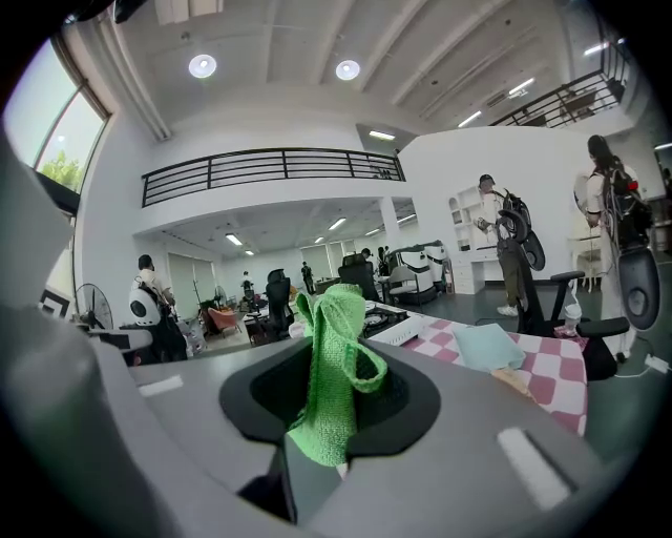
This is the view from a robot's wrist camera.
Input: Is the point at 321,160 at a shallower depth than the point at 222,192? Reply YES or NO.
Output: NO
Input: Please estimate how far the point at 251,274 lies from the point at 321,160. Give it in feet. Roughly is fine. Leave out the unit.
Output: 17
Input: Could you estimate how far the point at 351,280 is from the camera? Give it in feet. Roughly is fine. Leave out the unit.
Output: 7
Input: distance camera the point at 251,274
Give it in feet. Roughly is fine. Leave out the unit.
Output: 21
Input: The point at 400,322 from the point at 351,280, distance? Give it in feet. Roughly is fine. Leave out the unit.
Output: 6
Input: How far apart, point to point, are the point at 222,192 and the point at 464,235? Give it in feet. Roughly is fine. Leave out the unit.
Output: 15
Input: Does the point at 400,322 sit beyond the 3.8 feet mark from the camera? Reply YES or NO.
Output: NO
